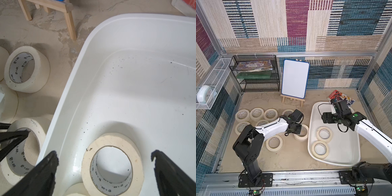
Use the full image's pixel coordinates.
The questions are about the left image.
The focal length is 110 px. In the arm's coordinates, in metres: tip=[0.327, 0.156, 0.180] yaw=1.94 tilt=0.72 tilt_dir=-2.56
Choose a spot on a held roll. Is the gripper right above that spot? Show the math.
Held roll: at (37, 126)
Spot straight below the gripper: (117, 141)
Offset right in the picture ≈ -0.158 m
Offset up in the picture ≈ 0.020 m
Picture right, in the arm's axes = (cos(yaw), sin(yaw)) = (cos(1.94), sin(1.94)) = (-0.361, 0.933)
Picture up, in the arm's axes = (-sin(yaw), cos(yaw)) = (-0.933, -0.361)
Move = offset right · picture right + offset up · picture up = -0.158 · (-0.361, 0.933) + 0.020 · (-0.933, -0.361) = (0.038, -0.155) m
New position = tip + move = (0.327, 0.156) + (0.038, -0.155) = (0.365, 0.001) m
Distance to move = √(0.038² + (-0.155)²) = 0.160 m
Lined up (within 0.02 m)? 0.160 ≥ 0.02, so no
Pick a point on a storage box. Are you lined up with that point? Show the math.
Storage box: at (103, 37)
Spot straight below the gripper: (117, 141)
Offset right in the picture ≈ -0.027 m
Offset up in the picture ≈ 0.192 m
Picture right, in the arm's axes = (cos(yaw), sin(yaw)) = (cos(1.94), sin(1.94)) = (-0.361, 0.933)
Picture up, in the arm's axes = (-sin(yaw), cos(yaw)) = (-0.933, -0.361)
Move = offset right · picture right + offset up · picture up = -0.027 · (-0.361, 0.933) + 0.192 · (-0.933, -0.361) = (-0.169, -0.095) m
New position = tip + move = (0.327, 0.156) + (-0.169, -0.095) = (0.158, 0.061) m
Distance to move = √((-0.169)² + (-0.095)²) = 0.194 m
Lined up (within 0.02 m)? 0.194 ≥ 0.02, so no
